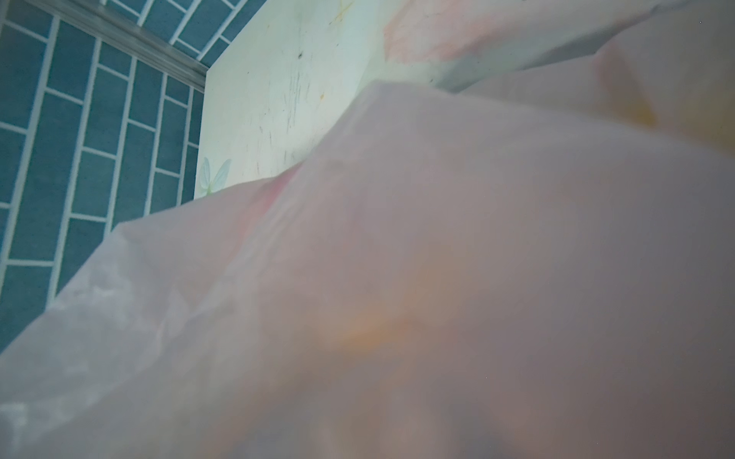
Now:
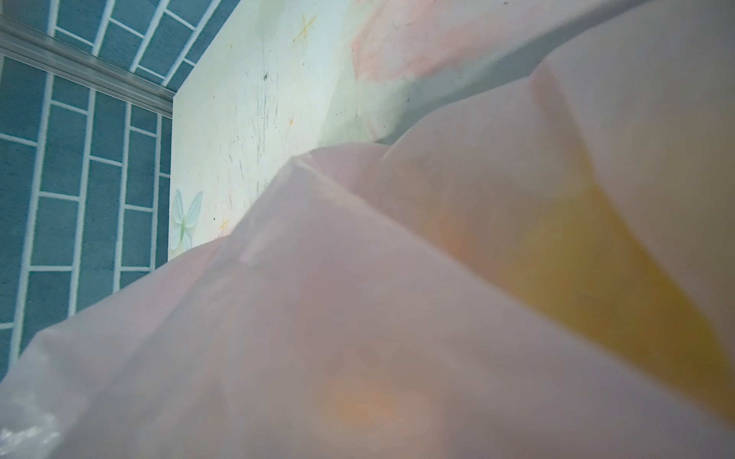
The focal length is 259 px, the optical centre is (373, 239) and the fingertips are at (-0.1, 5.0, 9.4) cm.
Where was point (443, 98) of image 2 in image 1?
[462, 80]
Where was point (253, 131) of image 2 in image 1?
[285, 105]
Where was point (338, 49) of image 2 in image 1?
[372, 33]
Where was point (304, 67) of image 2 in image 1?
[338, 48]
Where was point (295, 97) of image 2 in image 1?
[327, 75]
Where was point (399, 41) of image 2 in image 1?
[428, 28]
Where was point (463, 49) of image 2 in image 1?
[483, 37]
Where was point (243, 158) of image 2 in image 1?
[273, 129]
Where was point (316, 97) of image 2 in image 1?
[347, 75]
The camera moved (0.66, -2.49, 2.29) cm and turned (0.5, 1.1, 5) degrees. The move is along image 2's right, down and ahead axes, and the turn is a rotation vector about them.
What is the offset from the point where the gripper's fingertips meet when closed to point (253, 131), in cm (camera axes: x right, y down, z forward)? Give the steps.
Match in image 1: (285, 105)
Lens distortion: small, but non-square pixels can throw off triangulation
Depth ≈ 26.6 cm
Right of the camera ≈ -12.4 cm
Down from the camera ≈ -10.4 cm
Offset = (right, down, depth) - fingertips = (-12.4, -10.4, 26.6) - (-0.1, 5.0, 9.4) = (-12.3, -15.4, 17.2) cm
Would the fingertips close on that exact spot? no
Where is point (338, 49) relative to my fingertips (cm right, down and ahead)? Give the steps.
Match in image 1: (372, 33)
Lens distortion: small
Corrected for the turn = (372, 33) rotated by (-0.5, -1.1, -5) degrees = (349, 38)
Shift in x = 349 - 338 = 11 px
Pixels from centre = 349 - 373 = -24 px
Depth = (focal length * move right - pixels from centre * move ahead) / shift = (259 * 0.66 - (-24) * 2.29) / 11 = (170.94 - (-54.96)) / 11 = 225.9 / 11 = 20.5 cm
Right of the camera ≈ -2.7 cm
Down from the camera ≈ -14.1 cm
Offset = (right, down, depth) - fingertips = (-2.7, -14.1, 20.5) - (-0.1, 5.0, 9.4) = (-2.6, -19.1, 11.1) cm
Would the fingertips close on that exact spot? no
